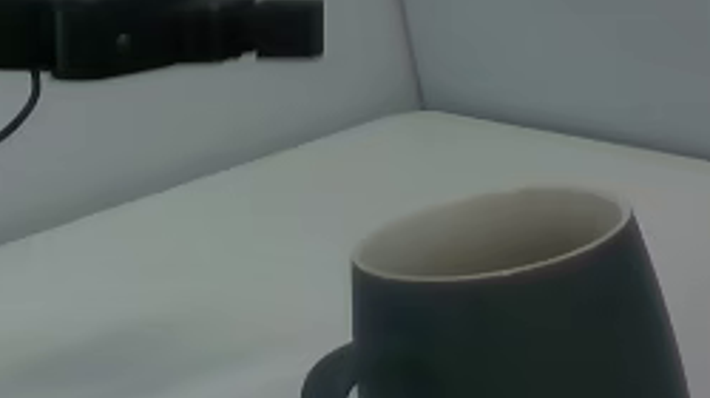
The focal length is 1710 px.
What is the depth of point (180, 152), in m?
0.97
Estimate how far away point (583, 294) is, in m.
0.46
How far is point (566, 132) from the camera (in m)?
0.89
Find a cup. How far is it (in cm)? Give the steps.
Position in the image: (512, 356)
Edges: (308, 379), (683, 379)
Span in the image = 683 - 308 = 375 px
Physical span: about 10.4 cm
Depth = focal length * physical span / span in the image = 1710 * 10.4 / 375 = 47.4 cm
